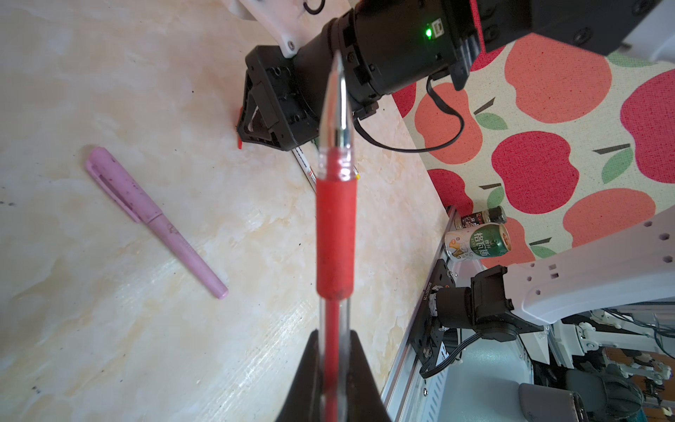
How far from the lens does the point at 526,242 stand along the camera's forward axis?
596 mm

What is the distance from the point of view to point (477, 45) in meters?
0.140

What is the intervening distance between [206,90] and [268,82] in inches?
4.81

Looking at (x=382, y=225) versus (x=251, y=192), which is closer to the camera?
(x=251, y=192)

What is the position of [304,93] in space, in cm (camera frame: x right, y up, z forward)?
(-2.1, 8.0, 18.0)

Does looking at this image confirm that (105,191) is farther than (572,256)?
No

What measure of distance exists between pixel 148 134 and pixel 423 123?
581 mm

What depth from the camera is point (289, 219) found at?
0.900 ft

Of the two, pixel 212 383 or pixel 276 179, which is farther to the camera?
pixel 276 179

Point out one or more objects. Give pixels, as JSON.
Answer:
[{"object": "red pen", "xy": [335, 233]}]

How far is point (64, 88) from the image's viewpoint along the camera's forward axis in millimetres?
171

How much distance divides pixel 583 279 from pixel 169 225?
41.5cm

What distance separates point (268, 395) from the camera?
212 millimetres

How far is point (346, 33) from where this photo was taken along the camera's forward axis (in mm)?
152

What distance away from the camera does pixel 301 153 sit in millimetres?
298

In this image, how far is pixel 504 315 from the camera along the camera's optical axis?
0.327 m

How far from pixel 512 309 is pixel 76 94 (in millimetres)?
502

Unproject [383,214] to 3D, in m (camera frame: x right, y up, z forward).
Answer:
(0.087, -0.014, 0.408)
